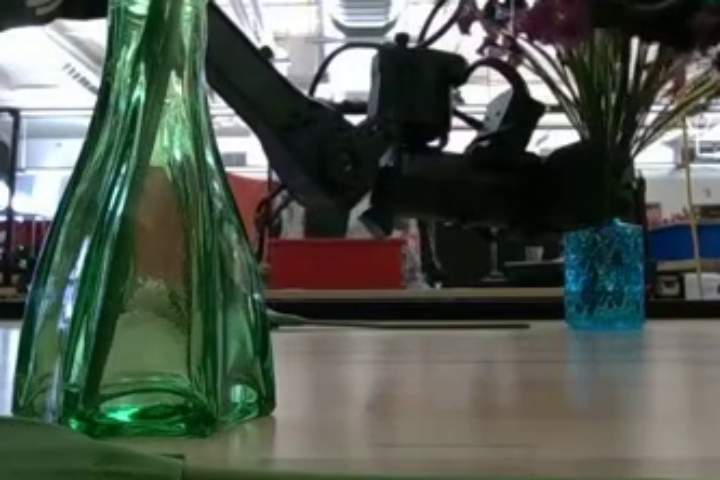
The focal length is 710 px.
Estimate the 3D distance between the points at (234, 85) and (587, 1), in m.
0.26
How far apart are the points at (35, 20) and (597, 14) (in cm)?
39.6
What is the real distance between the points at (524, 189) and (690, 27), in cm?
16.4
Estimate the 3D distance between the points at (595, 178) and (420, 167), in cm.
12.4
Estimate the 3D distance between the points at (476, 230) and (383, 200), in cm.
14.5
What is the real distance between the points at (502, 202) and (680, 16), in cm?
18.4
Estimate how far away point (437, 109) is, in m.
0.54
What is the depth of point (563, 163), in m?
0.50
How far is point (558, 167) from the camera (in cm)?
50.2
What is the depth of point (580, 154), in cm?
48.5
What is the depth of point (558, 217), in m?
0.49
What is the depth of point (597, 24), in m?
0.51
